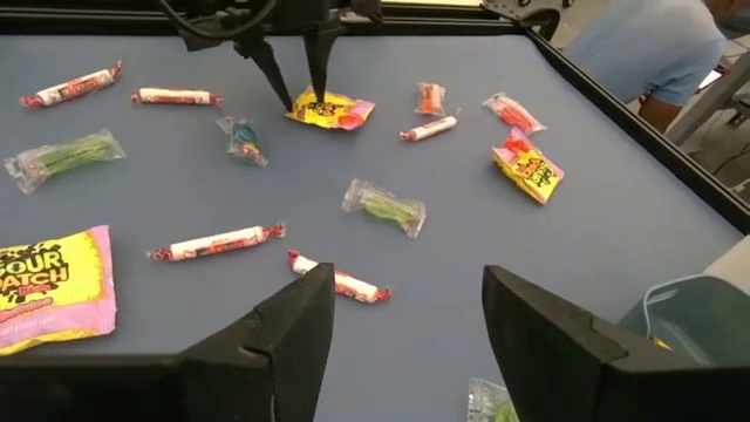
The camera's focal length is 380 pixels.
- From what the wrist cam shows, up or down to be dead-on the candy near <59, 308>?
- Down.
- Say whether the yellow packet near <530, 169> is less than 50cm from the pincer tips. Return a boolean.
- True
- need to line the fingers up with the candy near <59, 308>, which way, left or right?
- Left.
